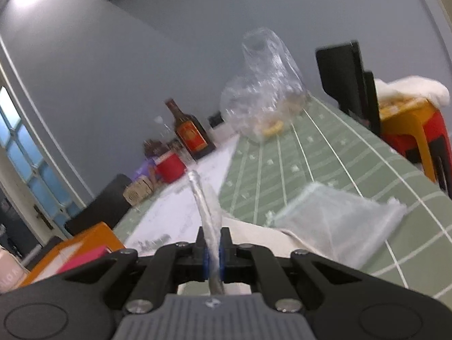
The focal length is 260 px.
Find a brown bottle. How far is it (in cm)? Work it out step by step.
Position in the image: (193, 136)
Endpoints: (176, 134), (197, 120)
Size in the image = √((197 - 176)² + (134 - 120)²) = 25 px
Physical size ≈ 9.3 cm
Depth = focal length × physical size / size in the image = 260 × 9.3 / 25 = 96.7 cm
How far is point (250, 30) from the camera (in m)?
0.882
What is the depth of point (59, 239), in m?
0.660
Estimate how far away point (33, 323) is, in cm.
4.0
